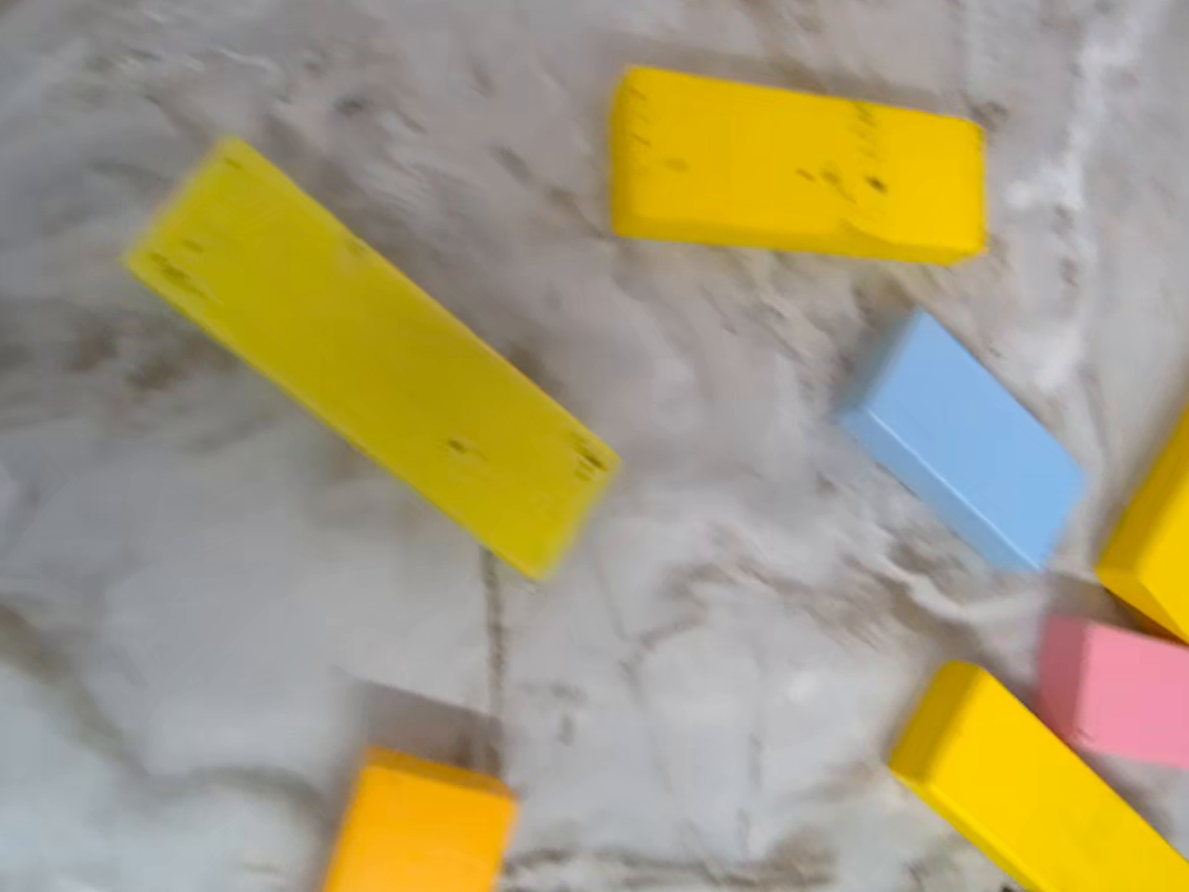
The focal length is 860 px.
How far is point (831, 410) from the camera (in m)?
0.210
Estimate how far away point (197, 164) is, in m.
0.165
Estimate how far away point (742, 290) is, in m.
0.204
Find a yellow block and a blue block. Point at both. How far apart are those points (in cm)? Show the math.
Yellow block: at (248, 252), depth ≈ 15.4 cm
Blue block: at (936, 416), depth ≈ 20.1 cm
Difference across the image ≈ 14.2 cm
Depth difference = 20.1 − 15.4 = 4.7 cm
Distance = √(difference across the image² + depth difference²) = √(14.2² + 4.7²) = 15.0 cm
